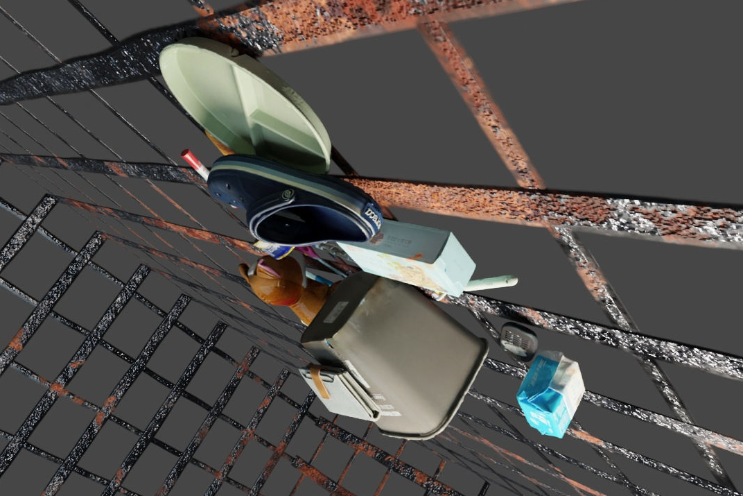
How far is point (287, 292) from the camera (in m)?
1.099
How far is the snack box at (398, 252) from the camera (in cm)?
81.2
